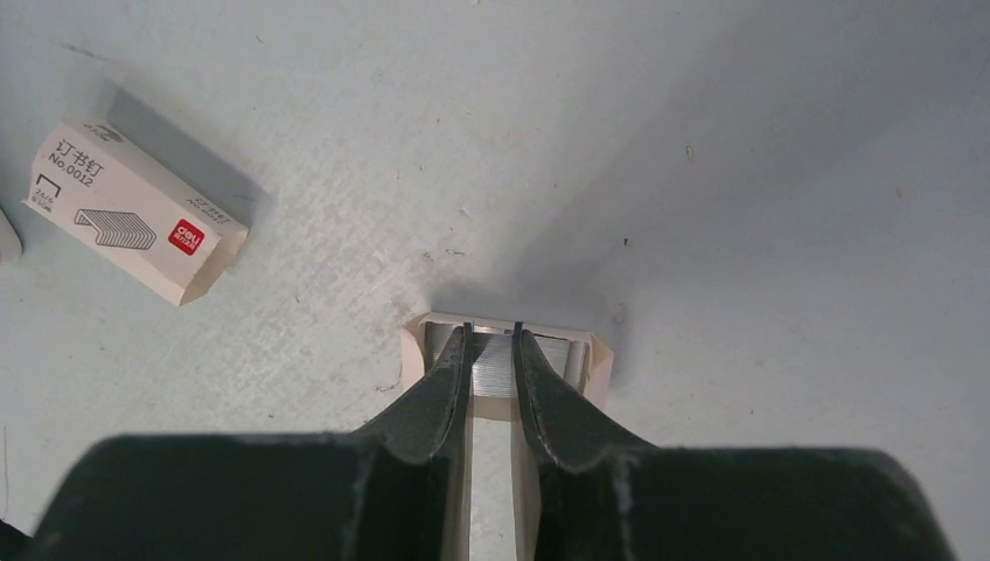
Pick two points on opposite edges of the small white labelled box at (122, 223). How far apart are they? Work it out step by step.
Real size ≈ 3.2 cm
Opposite edges: (101, 255), (161, 166)
Size in pixels = sqrt((161 - 101)^2 + (255 - 166)^2) = 107 px
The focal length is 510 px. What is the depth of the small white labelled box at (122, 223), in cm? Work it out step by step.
Distance = focal length * real size / size in pixels = 510 * 3.2 / 107 = 15.3 cm
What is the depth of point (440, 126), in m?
0.141
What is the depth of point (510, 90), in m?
0.134
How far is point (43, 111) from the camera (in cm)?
15.8
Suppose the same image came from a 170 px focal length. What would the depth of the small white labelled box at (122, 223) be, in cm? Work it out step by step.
Distance = focal length * real size / size in pixels = 170 * 3.2 / 107 = 5.1 cm
